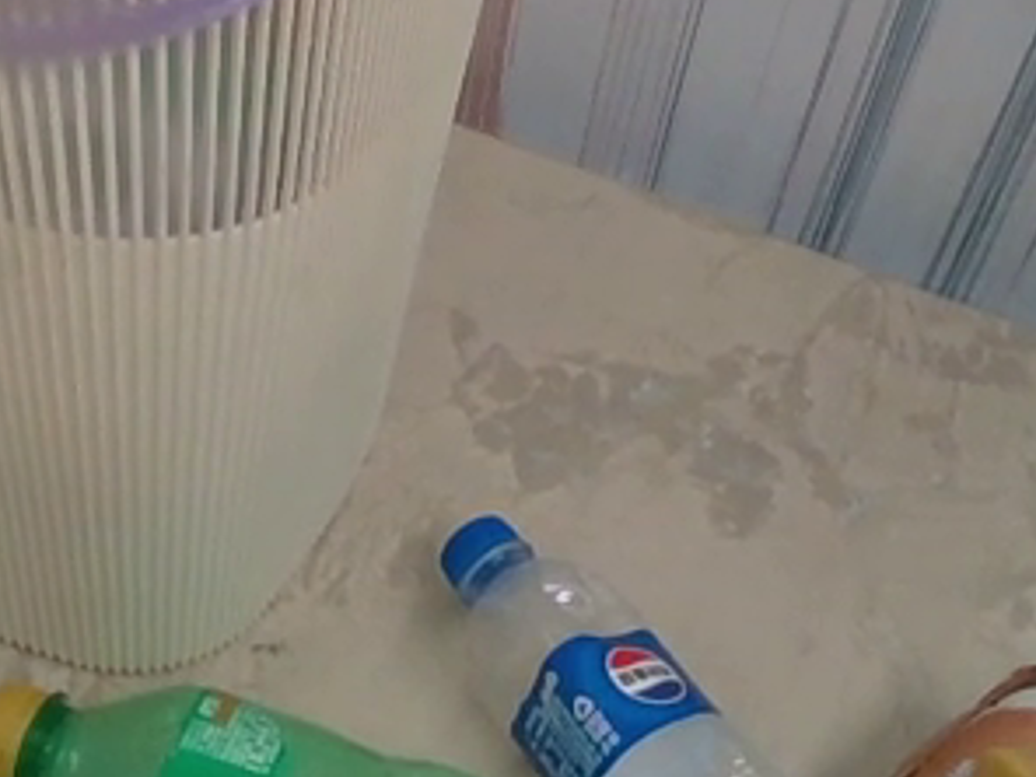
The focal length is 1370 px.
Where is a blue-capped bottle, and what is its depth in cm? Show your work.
Location: (621, 733)
Endpoints: (537, 764), (667, 652)
Size in the image = √((667 - 537)² + (764 - 652)²) = 172 px
Physical size ≈ 5.5 cm
Distance from the camera = focal length × physical size / size in the image = 1370 × 5.5 / 172 = 43.8 cm
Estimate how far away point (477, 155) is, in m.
0.756
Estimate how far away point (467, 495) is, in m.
0.558
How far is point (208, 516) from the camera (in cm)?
42.3
